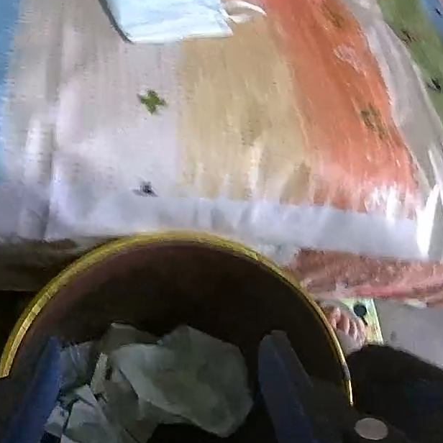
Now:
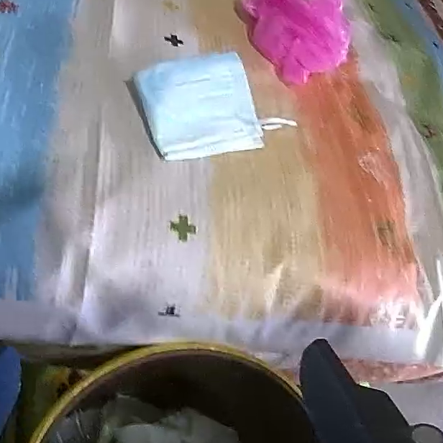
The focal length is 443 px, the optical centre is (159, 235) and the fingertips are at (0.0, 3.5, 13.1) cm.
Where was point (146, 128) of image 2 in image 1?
[110, 18]
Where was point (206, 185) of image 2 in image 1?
[174, 65]
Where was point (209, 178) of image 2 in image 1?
[177, 58]
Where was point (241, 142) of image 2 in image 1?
[208, 28]
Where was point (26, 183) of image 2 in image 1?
out of view
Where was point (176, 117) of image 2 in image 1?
[139, 3]
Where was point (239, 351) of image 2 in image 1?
[228, 241]
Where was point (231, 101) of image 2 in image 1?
out of view
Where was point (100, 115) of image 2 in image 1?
[63, 11]
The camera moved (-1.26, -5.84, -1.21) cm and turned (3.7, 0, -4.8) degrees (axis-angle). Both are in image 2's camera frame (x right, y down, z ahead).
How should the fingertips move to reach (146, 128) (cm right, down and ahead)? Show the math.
Same point in image 1: (110, 18)
Lens distortion: too large to triangulate
Estimated depth ~ 29.6 cm
Right of the camera ~ -0.9 cm
Down from the camera ~ -7.3 cm
Offset = (right, down, depth) - fingertips = (-0.9, -7.3, 29.6) - (0.0, 3.5, 13.1) = (-0.9, -10.8, 16.5) cm
Between the fingers? no
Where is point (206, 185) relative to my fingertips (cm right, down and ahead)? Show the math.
Same point in image 1: (174, 65)
Lens distortion: too large to triangulate
Estimated depth ~ 29.0 cm
Right of the camera = (x - centre x) * depth / focal length = (206 - 159) * 29.0 / 443 = 3.1 cm
Down from the camera = (y - centre y) * depth / focal length = (185 - 235) * 29.0 / 443 = -3.3 cm
Offset = (right, down, depth) - fingertips = (3.1, -3.3, 29.0) - (0.0, 3.5, 13.1) = (3.1, -6.8, 15.9) cm
Between the fingers? no
